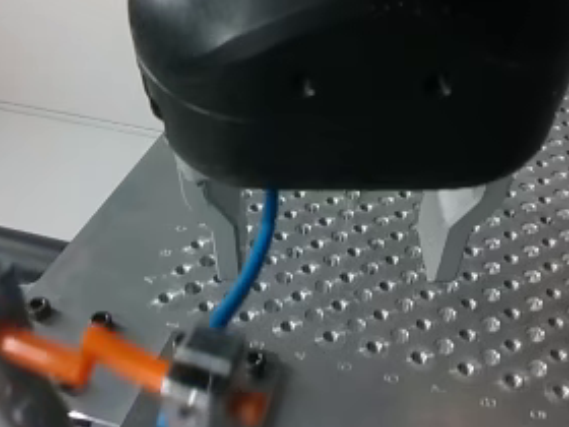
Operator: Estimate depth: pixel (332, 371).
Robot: ~26.6 centimetres.
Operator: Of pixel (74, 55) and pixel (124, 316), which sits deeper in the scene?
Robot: Pixel (74, 55).
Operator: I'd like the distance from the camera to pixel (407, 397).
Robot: ~25.7 centimetres.
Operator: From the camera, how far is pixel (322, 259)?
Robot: ~32.1 centimetres.
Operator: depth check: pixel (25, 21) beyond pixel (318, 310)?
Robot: Yes.
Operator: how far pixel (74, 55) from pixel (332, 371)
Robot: ~147.9 centimetres.
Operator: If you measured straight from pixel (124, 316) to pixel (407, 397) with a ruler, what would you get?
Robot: ~13.2 centimetres.
